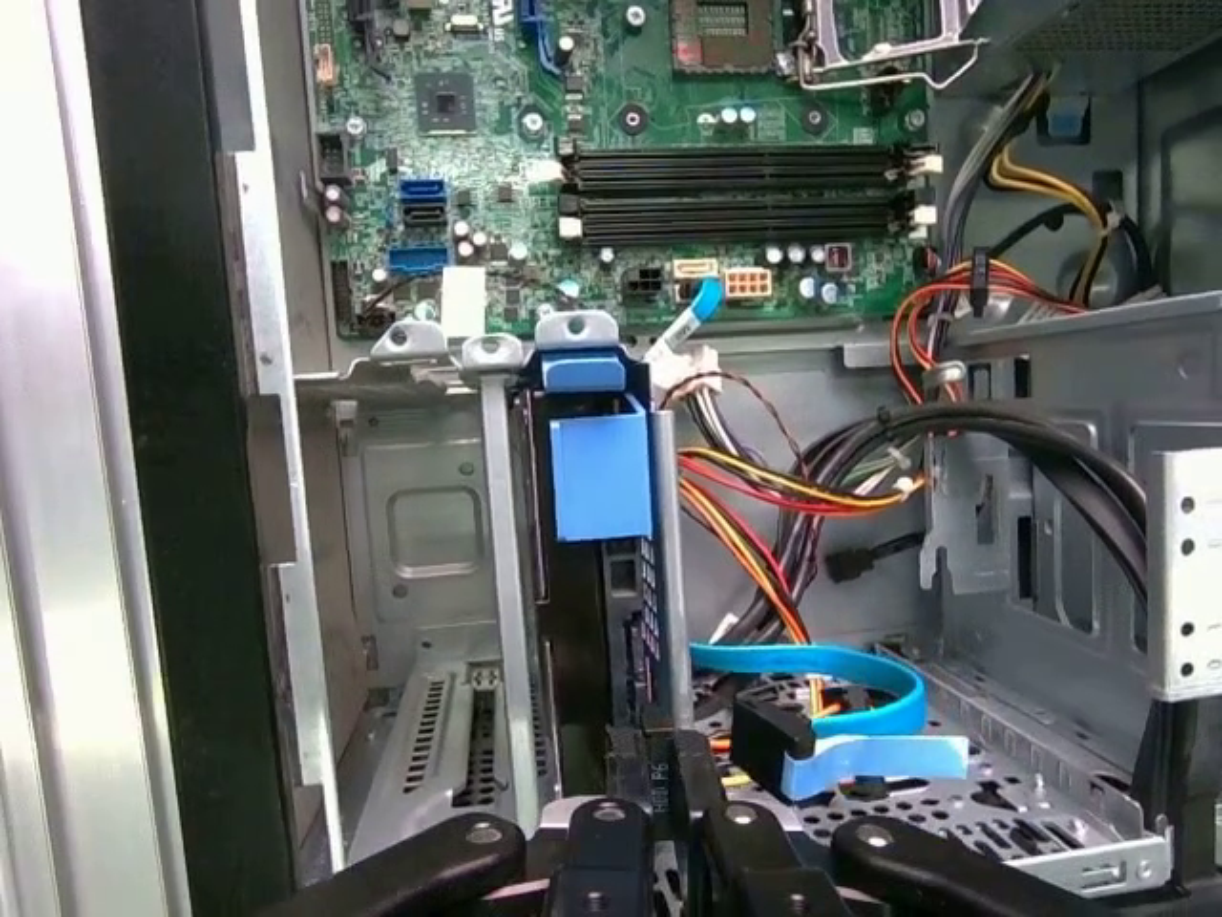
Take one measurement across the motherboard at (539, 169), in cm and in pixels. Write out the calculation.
Actual size ≈ 23.3 cm
Edge pixels: (317, 169), (919, 169)
Size in pixels = 919 − 317 = 602 px
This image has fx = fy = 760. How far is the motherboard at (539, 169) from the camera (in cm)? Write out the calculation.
Distance = focal length × actual size / size in pixels = 760 × 23.3 / 602 = 29.4 cm
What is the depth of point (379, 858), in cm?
9.7
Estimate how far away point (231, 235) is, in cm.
13.7
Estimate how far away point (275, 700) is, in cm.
14.2
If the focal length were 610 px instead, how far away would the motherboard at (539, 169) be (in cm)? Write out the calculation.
Distance = focal length × actual size / size in pixels = 610 × 23.3 / 602 = 23.6 cm
